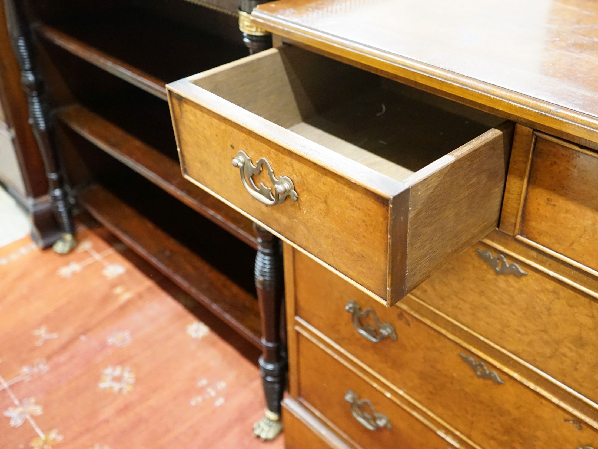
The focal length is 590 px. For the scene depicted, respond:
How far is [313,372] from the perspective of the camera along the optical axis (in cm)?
102

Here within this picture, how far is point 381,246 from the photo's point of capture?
520 mm

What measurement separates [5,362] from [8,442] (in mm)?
231

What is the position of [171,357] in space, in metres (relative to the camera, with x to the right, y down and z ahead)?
(-0.30, 0.31, 1.39)

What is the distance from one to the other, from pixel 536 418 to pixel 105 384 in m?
0.96

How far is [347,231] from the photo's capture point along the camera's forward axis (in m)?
0.55

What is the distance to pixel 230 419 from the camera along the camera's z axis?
1240 mm

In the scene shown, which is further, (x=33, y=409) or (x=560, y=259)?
(x=33, y=409)

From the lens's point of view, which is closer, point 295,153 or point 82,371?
point 295,153

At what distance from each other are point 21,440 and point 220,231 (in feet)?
2.02

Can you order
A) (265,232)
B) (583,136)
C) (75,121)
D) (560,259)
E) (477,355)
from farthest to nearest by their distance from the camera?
(75,121), (265,232), (477,355), (560,259), (583,136)

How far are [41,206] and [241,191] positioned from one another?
1.20 m

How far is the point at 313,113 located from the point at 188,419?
729 millimetres

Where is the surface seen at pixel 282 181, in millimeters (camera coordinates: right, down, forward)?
(-17, -44, 601)

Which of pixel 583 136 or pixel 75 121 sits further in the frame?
pixel 75 121

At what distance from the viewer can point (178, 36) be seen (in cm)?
142

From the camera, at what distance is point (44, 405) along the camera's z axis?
1286 millimetres

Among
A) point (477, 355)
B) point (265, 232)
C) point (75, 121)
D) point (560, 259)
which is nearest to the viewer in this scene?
point (560, 259)

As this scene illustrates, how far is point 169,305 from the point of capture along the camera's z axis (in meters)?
1.54

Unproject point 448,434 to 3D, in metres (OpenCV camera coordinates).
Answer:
(0.21, 0.29, 0.81)

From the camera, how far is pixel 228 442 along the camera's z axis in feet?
3.92

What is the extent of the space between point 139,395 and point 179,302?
0.30 metres

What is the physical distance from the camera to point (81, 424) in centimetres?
124
